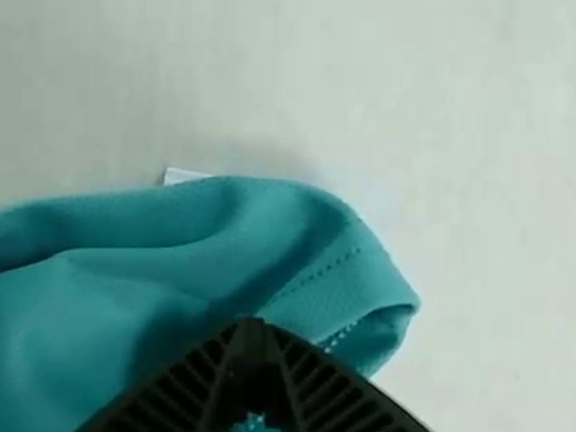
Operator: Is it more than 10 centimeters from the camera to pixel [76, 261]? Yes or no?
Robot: Yes.
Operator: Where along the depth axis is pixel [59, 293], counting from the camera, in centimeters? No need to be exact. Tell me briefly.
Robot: Along the camera's viewing axis, pixel [59, 293] is 13 centimeters out.
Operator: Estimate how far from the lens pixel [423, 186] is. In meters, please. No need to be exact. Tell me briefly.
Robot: The distance between the lens and pixel [423, 186] is 0.15 meters.
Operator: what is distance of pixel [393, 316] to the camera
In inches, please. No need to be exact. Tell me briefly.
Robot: Measured from the camera, pixel [393, 316] is 5 inches away.
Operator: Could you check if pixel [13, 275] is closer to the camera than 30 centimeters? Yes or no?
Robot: Yes.
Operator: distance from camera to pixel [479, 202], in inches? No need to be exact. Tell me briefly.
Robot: The z-distance from the camera to pixel [479, 202] is 6 inches.
